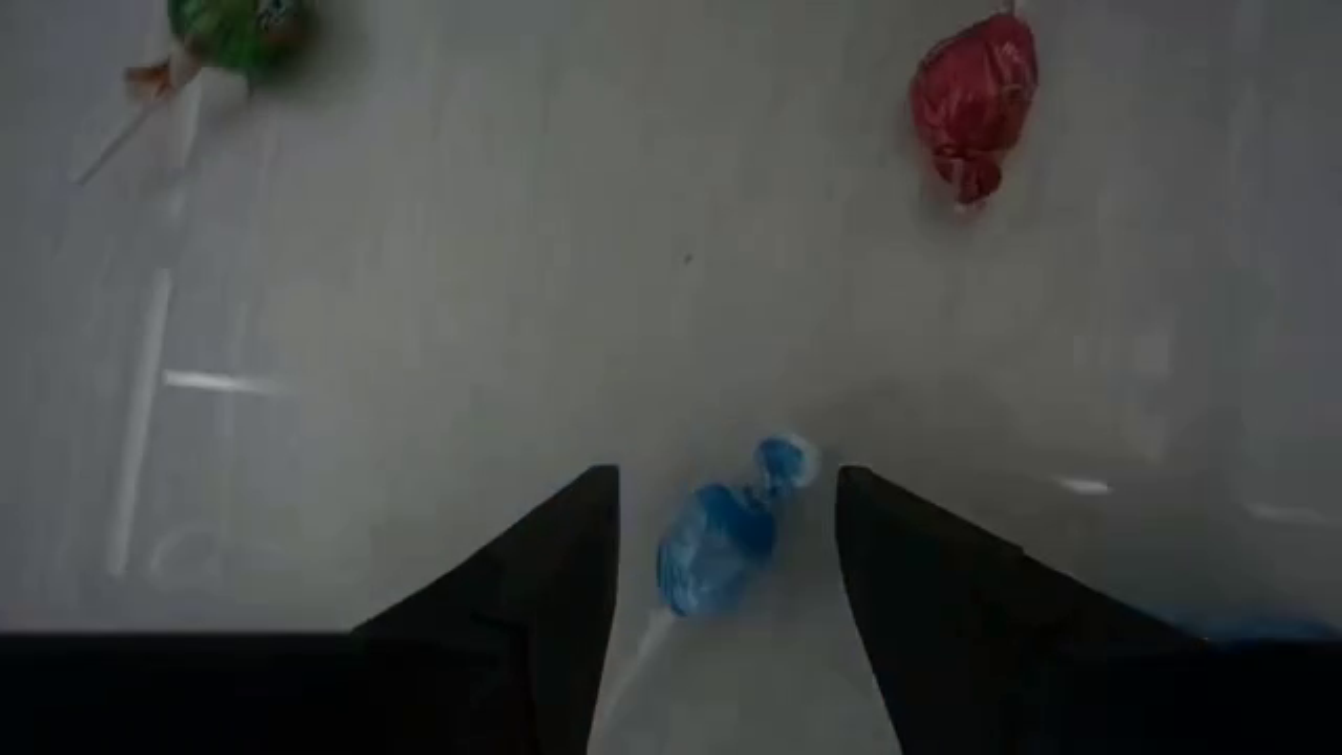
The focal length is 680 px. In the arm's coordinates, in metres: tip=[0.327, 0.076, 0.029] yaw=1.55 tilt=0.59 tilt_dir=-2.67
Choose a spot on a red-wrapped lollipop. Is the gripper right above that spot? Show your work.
Red-wrapped lollipop: pixel (971, 103)
Going straight down, the gripper lands at: (772, 499)
Offset right in the picture ≈ 0.041 m
Offset up in the picture ≈ 0.071 m
Picture right, in the arm's axes = (cos(yaw), sin(yaw)) = (cos(1.55), sin(1.55)) = (0.021, 1.000)
Picture up, in the arm's axes = (-sin(yaw), cos(yaw)) = (-1.000, 0.021)
Move = offset right × picture right + offset up × picture up = 0.041 × (0.021, 1.000) + 0.071 × (-1.000, 0.021) = (-0.070, 0.042) m
Target = tip + move = (0.327, 0.076) + (-0.070, 0.042) = (0.257, 0.118) m
Distance to move = √((-0.070)² + 0.042²) = 0.082 m
Lined up (within 0.02 m)? 0.082 ≥ 0.02, so no
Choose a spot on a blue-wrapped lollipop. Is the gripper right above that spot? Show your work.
Blue-wrapped lollipop: pixel (716, 540)
Going straight down, the gripper lands at: (772, 499)
Offset right in the picture ≈ -0.010 m
Offset up in the picture ≈ -0.008 m
Picture right, in the arm's axes = (cos(yaw), sin(yaw)) = (cos(1.55), sin(1.55)) = (0.021, 1.000)
Picture up, in the arm's axes = (-sin(yaw), cos(yaw)) = (-1.000, 0.021)
Move = offset right × picture right + offset up × picture up = -0.010 × (0.021, 1.000) + (-0.008) × (-1.000, 0.021) = (0.008, -0.010) m
Target = tip + move = (0.327, 0.076) + (0.008, -0.010) = (0.335, 0.066) m
Distance to move = √(0.008² + (-0.010)²) = 0.013 m
Lined up (within 0.02 m)? 0.013 < 0.02, so yes
